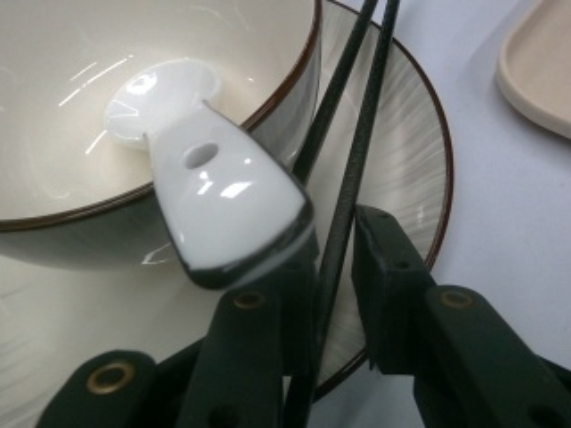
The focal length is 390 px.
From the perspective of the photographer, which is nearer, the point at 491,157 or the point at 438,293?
the point at 438,293

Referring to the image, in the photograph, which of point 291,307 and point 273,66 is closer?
point 291,307

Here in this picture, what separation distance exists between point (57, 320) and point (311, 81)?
113 millimetres

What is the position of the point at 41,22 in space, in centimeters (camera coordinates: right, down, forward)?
(-8.0, -6.3, 12.9)

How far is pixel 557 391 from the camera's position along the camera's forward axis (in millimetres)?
47

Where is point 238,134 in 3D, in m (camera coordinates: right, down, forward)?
(-0.007, -0.012, 0.061)

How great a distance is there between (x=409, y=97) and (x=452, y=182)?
0.130ft

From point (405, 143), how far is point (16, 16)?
13.3cm

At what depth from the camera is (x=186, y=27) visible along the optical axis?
14.2cm

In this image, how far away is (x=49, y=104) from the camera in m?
0.13

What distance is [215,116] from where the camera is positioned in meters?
0.07

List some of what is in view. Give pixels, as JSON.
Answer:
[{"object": "black chopsticks", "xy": [345, 179]}]

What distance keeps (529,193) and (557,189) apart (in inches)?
0.42

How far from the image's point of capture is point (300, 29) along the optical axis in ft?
0.36

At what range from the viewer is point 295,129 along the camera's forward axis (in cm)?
9.3

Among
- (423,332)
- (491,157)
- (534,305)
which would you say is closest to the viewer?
(423,332)

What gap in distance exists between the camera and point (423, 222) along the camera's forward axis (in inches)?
4.42

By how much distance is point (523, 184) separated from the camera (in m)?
0.14
